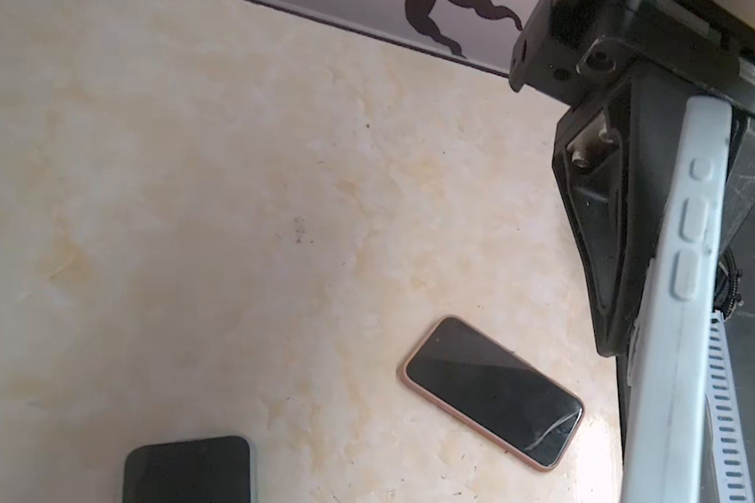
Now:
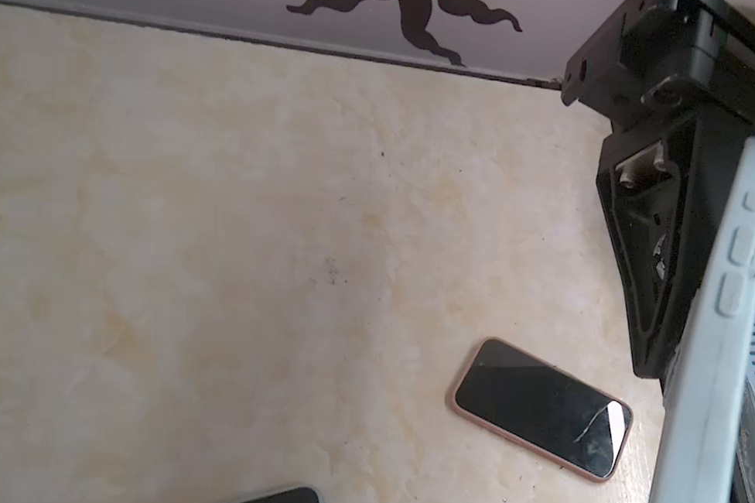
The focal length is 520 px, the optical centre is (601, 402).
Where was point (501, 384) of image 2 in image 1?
[455, 363]
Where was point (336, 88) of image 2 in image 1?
[331, 57]
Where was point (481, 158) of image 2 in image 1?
[467, 144]
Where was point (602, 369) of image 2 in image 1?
[560, 362]
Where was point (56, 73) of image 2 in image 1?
[46, 0]
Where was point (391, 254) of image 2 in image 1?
[362, 222]
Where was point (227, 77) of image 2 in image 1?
[221, 31]
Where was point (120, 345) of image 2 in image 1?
[68, 271]
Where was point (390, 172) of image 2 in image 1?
[373, 144]
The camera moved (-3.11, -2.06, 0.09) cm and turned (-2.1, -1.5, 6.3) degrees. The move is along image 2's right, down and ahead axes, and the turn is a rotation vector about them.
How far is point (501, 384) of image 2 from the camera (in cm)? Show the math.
In image 1: (455, 363)
Lens distortion: small
With the camera's turn undone = (455, 363) rotated by (2.1, 1.5, -6.3) degrees = (465, 360)
Parallax in x = 465 - 501 = -36 px
Pixels from centre = 465 - 601 = -136 px
Depth = (focal length * move right - pixels from centre * move ahead) / parallax = (520 * (-3.11) - (-136) * 0.09) / (-36) = (-1617.2 - (-12.24)) / (-36) = -1604.96 / (-36) = 44.6 cm
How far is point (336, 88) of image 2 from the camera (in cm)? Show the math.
In image 1: (331, 57)
Lens distortion: small, but non-square pixels can throw off triangulation
Depth ≈ 55.2 cm
